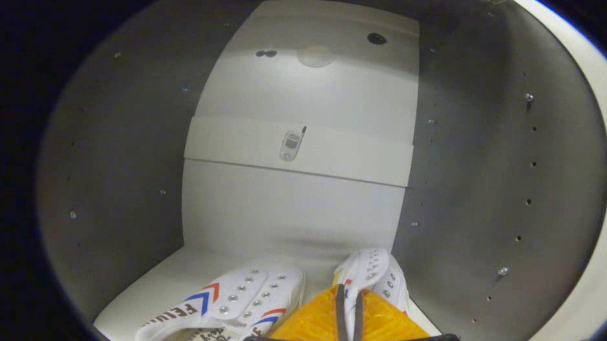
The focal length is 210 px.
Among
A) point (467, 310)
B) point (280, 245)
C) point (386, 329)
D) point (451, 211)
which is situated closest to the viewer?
point (386, 329)

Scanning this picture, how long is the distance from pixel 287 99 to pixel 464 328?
38.0 cm

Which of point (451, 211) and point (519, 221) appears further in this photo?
point (451, 211)

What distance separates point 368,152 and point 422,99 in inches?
5.30

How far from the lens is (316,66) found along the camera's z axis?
0.301 meters

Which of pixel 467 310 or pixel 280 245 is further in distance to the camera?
pixel 280 245

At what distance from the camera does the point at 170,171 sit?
0.862ft

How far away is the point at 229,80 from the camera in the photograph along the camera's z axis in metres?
0.302

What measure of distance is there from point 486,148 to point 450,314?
0.187m

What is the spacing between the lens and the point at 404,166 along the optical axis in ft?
0.934

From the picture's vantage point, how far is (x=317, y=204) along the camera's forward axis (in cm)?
28.8

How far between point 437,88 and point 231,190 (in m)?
0.331

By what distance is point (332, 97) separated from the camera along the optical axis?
0.296 metres

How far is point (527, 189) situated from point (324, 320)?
16.6 centimetres

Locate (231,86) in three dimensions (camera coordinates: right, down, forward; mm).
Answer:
(-121, -154, 301)

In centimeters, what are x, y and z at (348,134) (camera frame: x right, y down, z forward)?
(6.1, -6.0, 29.1)

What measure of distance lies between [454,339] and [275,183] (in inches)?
10.78

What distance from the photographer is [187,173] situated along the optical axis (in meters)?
0.296

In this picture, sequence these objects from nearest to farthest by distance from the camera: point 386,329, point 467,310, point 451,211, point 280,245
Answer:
point 386,329 → point 467,310 → point 451,211 → point 280,245

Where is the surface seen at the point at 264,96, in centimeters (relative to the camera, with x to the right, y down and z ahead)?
(-6.4, -12.7, 29.9)

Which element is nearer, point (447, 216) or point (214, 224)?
point (447, 216)

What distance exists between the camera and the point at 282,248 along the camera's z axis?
288mm

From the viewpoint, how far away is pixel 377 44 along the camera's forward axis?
11.92 inches
